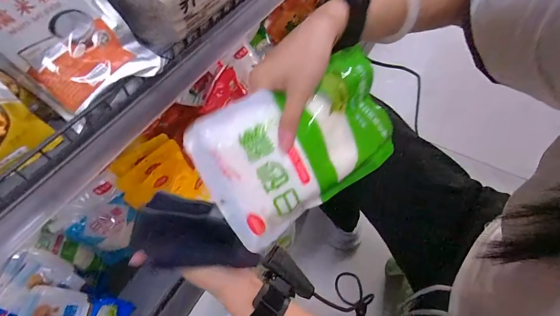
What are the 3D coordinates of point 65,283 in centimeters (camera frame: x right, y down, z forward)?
(-41.5, 24.2, 58.4)

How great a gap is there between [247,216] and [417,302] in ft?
1.11

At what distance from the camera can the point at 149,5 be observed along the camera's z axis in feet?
1.28

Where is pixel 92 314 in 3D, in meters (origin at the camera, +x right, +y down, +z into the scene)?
(-0.355, 0.296, 0.572)

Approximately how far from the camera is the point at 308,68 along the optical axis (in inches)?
11.54

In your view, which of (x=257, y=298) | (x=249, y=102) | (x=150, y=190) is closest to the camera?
(x=249, y=102)

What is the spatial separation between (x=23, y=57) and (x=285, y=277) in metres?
0.40

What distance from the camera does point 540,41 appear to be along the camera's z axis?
0.24m

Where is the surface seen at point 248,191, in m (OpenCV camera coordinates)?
(-0.031, 0.033, 0.294)

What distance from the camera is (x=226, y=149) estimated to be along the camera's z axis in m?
0.28

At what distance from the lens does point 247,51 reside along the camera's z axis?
0.91m

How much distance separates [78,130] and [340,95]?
33.0 cm

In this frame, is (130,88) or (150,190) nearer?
(130,88)

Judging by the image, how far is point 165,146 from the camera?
652mm

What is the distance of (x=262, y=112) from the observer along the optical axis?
0.932 ft

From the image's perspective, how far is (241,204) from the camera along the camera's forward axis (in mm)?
299

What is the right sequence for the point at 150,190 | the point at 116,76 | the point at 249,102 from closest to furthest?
1. the point at 249,102
2. the point at 116,76
3. the point at 150,190

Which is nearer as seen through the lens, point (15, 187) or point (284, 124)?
point (284, 124)

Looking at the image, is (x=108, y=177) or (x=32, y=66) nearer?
(x=32, y=66)

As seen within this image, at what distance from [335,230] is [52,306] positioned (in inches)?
24.94

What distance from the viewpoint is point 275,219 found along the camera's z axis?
0.31m

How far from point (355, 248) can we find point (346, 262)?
4.4 cm

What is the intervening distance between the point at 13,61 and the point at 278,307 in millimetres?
410
